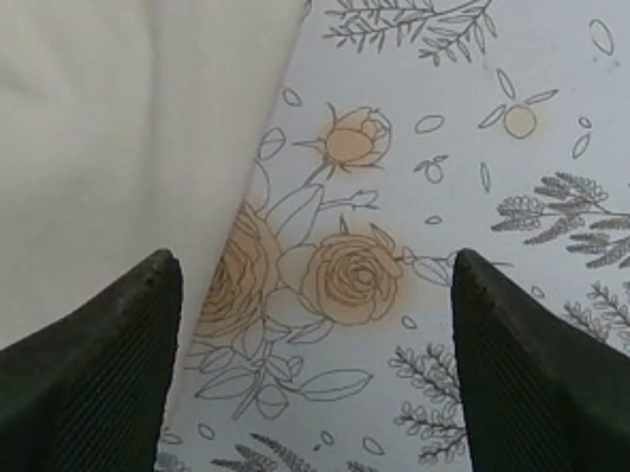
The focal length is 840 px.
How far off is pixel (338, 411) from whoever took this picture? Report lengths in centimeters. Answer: 24.4 cm
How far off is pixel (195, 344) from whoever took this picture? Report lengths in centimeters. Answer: 24.3 cm
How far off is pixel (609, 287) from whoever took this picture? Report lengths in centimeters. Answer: 24.0 cm
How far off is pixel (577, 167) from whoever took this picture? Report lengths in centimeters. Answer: 23.7 cm
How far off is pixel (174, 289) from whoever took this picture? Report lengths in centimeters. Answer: 14.3 cm
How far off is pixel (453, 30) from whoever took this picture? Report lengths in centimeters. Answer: 23.4 cm
